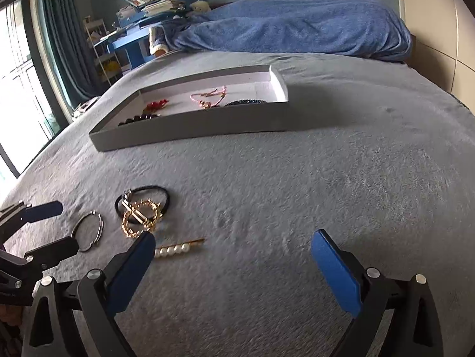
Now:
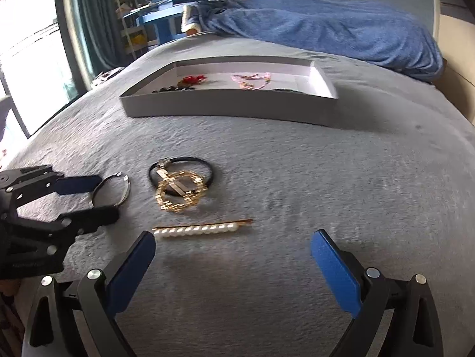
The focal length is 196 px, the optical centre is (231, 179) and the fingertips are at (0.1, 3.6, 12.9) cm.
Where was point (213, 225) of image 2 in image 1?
[169, 248]
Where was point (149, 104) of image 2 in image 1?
[116, 137]
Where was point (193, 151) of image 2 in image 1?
[153, 179]
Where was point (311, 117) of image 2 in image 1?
[266, 125]
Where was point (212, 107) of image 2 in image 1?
[172, 131]
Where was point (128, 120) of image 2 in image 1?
[99, 154]
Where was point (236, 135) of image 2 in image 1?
[192, 157]
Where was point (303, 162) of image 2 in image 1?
[256, 174]
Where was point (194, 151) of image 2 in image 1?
[154, 178]
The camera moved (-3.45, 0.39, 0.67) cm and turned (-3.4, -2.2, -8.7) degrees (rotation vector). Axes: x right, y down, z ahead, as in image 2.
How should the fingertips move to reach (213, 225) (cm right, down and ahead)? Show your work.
Same point in image 1: (169, 248)
Lens distortion: too large to triangulate
Depth by eye ≈ 12.7 cm
Right of the camera = (x - centre x) × depth / focal length = (213 - 231) × 12.7 / 196 = -1.2 cm
Down from the camera = (y - centre y) × depth / focal length = (225 - 179) × 12.7 / 196 = 3.0 cm
From the fingertips = (right, down, depth) - fingertips = (-1.2, 3.0, 12.7) - (0.1, 3.6, 12.9) = (-1.3, -0.6, -0.2) cm
Between the fingers? yes
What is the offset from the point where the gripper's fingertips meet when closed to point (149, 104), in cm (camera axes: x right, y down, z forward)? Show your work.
Same point in image 1: (116, 137)
Lens distortion: too large to triangulate
Depth by eye ≈ 23.4 cm
Right of the camera ≈ -11.0 cm
Down from the camera ≈ -10.1 cm
From the fingertips = (right, down, depth) - fingertips = (-11.0, -10.1, 23.4) - (0.1, 3.6, 12.9) = (-11.1, -13.7, 10.5) cm
Between the fingers? no
